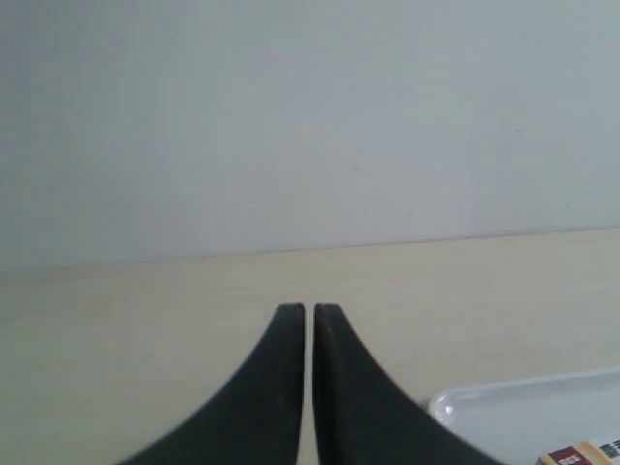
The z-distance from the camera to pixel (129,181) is 0.63 m.
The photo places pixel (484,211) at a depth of 0.69 m.
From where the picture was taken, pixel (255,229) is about 0.67 m away.
